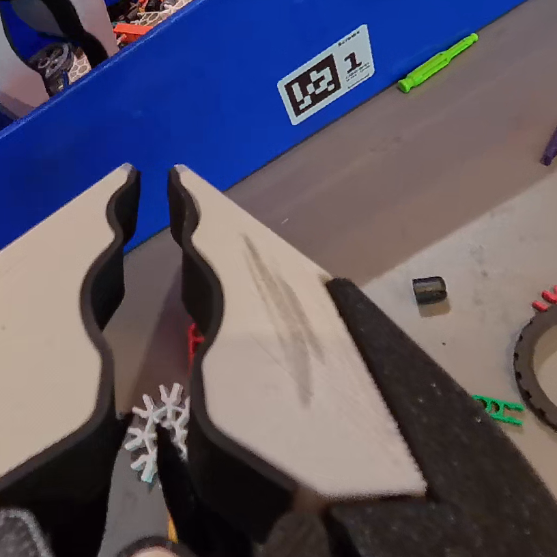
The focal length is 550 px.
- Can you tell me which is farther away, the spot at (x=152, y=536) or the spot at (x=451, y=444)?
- The spot at (x=152, y=536).
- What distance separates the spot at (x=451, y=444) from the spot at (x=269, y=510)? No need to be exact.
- 1 inch.
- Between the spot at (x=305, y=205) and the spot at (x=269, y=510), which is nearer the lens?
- The spot at (x=269, y=510).
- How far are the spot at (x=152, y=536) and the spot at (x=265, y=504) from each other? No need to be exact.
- 6 inches.
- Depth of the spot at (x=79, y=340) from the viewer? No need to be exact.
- 3 inches.
